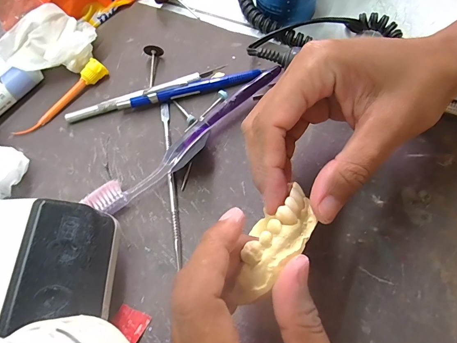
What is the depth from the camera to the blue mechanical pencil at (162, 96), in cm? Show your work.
Edge pixels: (67, 114), (261, 70)
Physical size across the view ≈ 16.7 cm
Apparent size = √((261 - 67)² + (114 - 70)²) = 199 px
Focal length ≈ 320 px
Depth = focal length × physical size / apparent size = 320 × 16.7 / 199 = 26.9 cm
